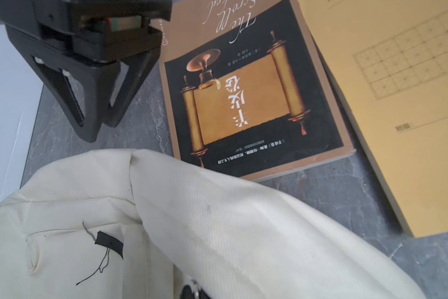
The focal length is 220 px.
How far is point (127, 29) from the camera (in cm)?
12.8
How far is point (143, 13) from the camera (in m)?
0.138
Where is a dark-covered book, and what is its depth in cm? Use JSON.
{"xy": [256, 121], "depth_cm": 19.7}
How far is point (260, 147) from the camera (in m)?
0.191
